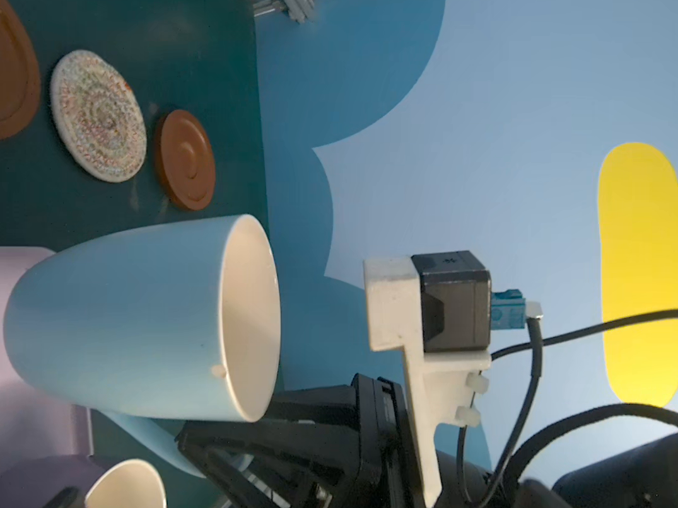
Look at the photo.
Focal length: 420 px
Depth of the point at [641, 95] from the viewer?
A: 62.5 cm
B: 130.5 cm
A
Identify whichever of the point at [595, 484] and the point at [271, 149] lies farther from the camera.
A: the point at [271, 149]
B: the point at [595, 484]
A
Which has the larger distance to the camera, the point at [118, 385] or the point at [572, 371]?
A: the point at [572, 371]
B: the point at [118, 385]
A
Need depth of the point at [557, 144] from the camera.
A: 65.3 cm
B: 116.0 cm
A
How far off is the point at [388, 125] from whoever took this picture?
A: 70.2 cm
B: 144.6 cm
A
